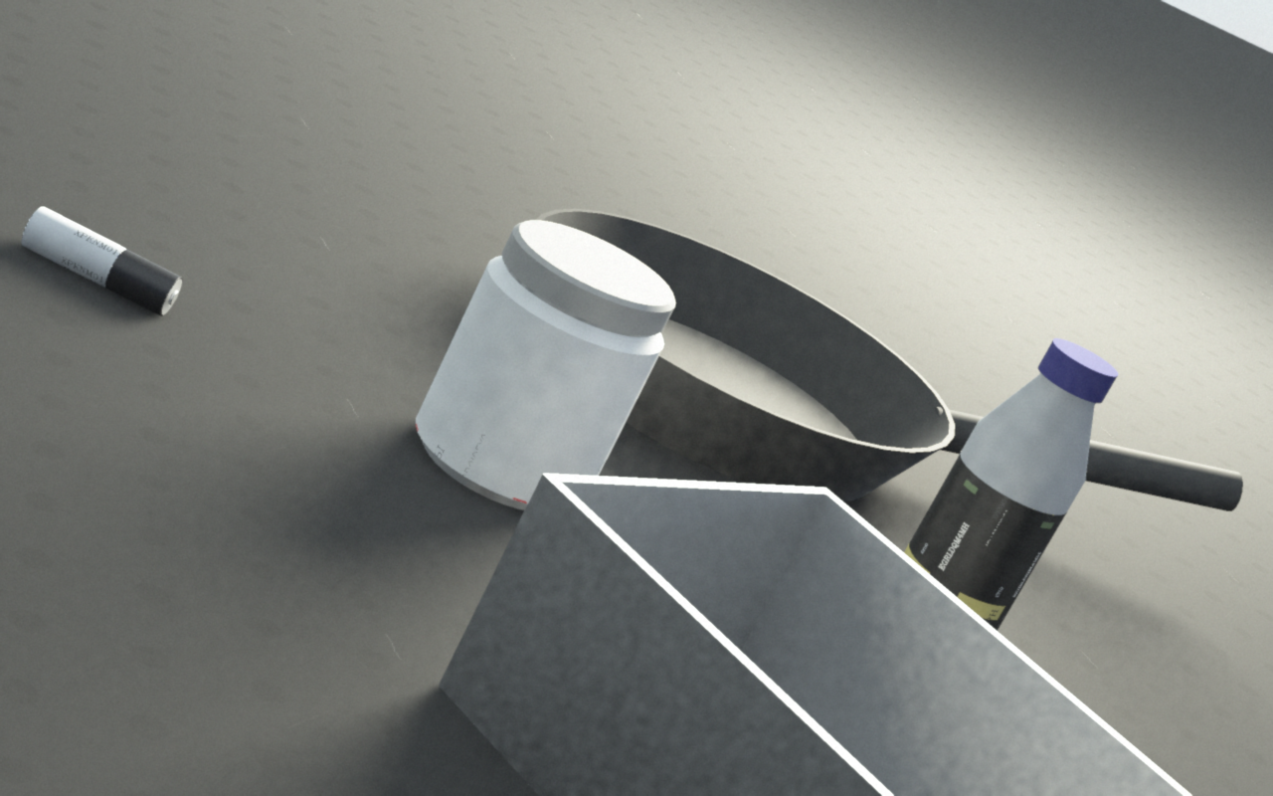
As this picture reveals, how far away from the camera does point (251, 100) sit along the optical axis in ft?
4.043

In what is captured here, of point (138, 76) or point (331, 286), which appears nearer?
point (331, 286)

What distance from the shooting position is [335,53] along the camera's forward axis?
141.2 centimetres

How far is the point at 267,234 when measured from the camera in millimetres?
1048

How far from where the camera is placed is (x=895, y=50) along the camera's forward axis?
2.609 m

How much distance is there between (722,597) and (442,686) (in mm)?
124

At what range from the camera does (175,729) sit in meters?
0.636

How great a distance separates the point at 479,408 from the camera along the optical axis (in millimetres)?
872

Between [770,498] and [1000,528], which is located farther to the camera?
[1000,528]

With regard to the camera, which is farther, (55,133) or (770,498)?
(55,133)

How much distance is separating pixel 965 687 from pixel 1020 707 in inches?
0.93

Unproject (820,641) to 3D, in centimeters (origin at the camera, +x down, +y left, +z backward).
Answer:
(9.0, -6.8, -80.6)

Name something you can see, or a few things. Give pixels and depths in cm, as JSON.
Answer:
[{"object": "jar", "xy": [544, 362], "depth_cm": 86.0}, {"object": "battery", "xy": [101, 261], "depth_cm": 89.2}]

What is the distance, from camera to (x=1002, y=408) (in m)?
0.900

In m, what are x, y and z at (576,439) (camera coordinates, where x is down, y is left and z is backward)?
(0.017, 0.024, -0.877)

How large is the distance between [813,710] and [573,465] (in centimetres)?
14.9

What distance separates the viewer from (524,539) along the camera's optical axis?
2.318 feet

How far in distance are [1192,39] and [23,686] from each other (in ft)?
15.437
